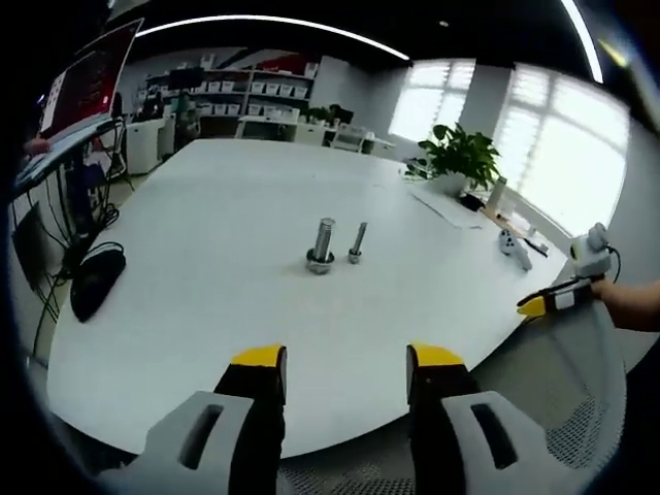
pixel (x=389, y=171)/the desk at (x=206, y=268) closer to camera ... The desk at (x=206, y=268).
pixel (x=375, y=367)/pixel (x=404, y=150) closer to camera ... Pixel (x=375, y=367).
pixel (x=458, y=288)/pixel (x=485, y=212) closer to camera ... Pixel (x=458, y=288).
pixel (x=460, y=90)/pixel (x=389, y=308) closer to camera ... Pixel (x=389, y=308).
measured distance pixel (x=389, y=171) to the desk at (x=206, y=268) ... 0.902 m.
